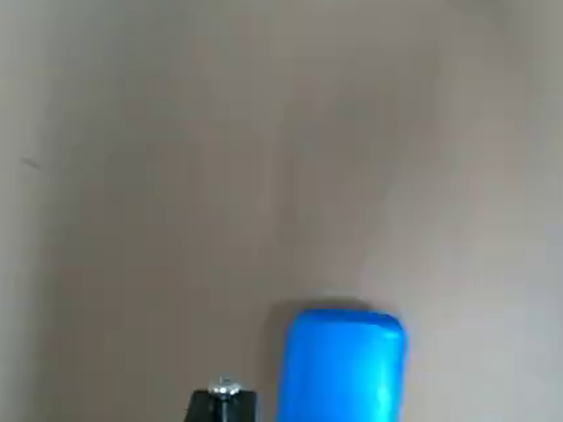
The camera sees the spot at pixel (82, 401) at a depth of 30.2 cm.
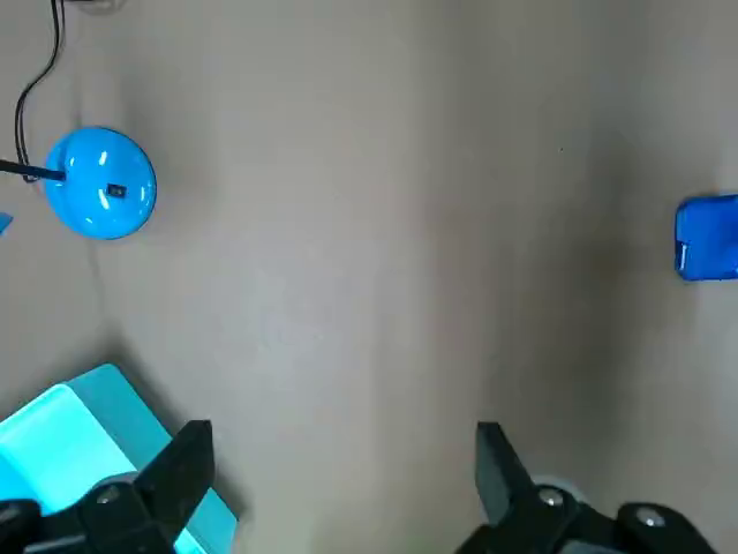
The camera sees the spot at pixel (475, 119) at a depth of 56.6 cm.
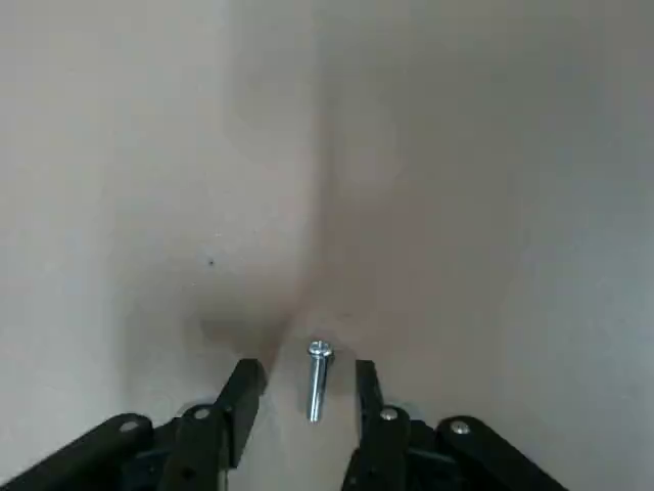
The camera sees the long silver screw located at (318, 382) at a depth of 15.6 cm.
